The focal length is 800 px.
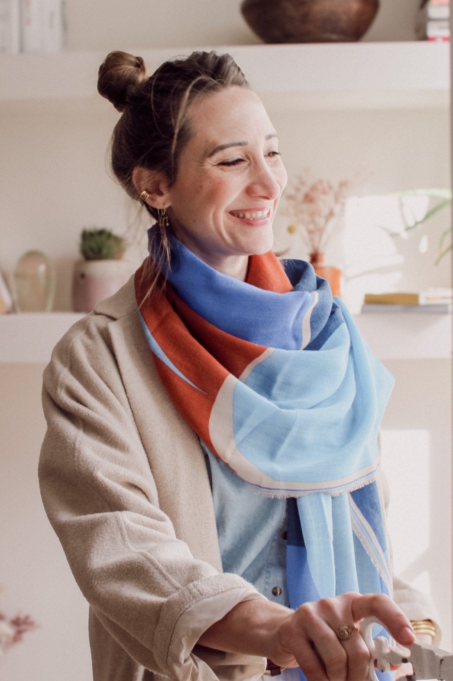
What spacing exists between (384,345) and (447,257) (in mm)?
370

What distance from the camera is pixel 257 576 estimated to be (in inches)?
35.1

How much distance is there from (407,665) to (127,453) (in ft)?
1.48

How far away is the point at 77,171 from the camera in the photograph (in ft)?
6.71

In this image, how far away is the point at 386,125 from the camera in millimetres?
2007

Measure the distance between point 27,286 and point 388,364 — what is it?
924 millimetres

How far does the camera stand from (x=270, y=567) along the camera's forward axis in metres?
0.90

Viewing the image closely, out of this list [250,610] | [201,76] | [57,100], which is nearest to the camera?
[250,610]

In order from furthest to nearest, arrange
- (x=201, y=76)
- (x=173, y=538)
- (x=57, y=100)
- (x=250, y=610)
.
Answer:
1. (x=57, y=100)
2. (x=201, y=76)
3. (x=173, y=538)
4. (x=250, y=610)

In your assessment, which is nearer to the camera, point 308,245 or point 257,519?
point 257,519

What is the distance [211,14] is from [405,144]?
0.58m

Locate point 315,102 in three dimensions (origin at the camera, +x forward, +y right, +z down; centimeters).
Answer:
(186, 21, -55)

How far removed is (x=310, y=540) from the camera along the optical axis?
85cm

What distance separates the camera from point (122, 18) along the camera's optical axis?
6.56ft

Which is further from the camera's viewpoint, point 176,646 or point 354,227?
point 354,227

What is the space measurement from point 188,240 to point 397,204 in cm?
119

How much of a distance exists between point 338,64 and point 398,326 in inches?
23.2

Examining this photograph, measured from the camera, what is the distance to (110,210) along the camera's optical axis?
2.04 m

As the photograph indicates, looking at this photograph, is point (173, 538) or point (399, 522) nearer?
point (173, 538)

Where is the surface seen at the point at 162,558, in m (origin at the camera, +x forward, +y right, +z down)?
(0.64, -0.05, 0.17)

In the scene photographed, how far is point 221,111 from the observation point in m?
0.86

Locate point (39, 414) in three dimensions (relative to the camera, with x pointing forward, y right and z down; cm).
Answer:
(208, -48, 19)

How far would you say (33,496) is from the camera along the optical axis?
2084mm
